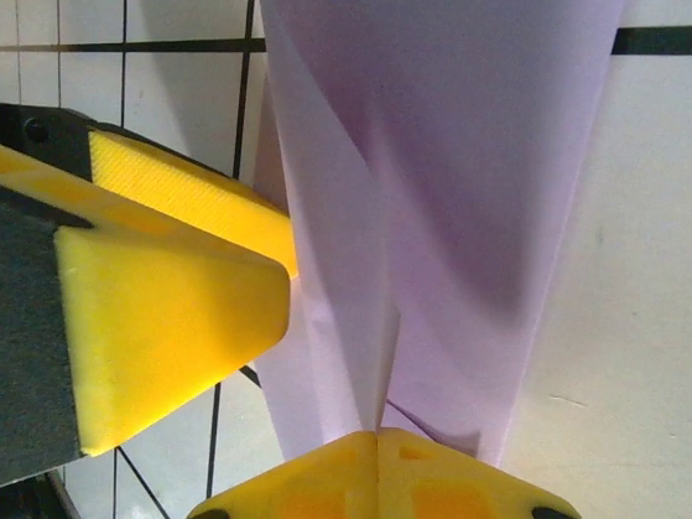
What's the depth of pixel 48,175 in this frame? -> 8.2 cm
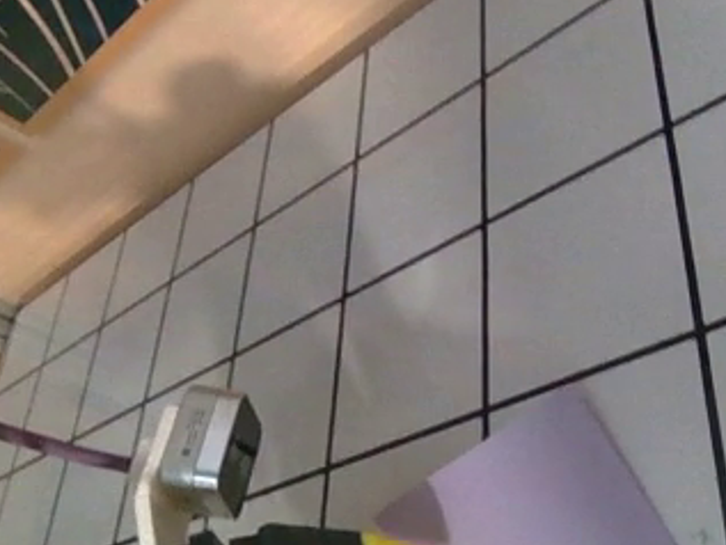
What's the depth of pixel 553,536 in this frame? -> 32.4 cm
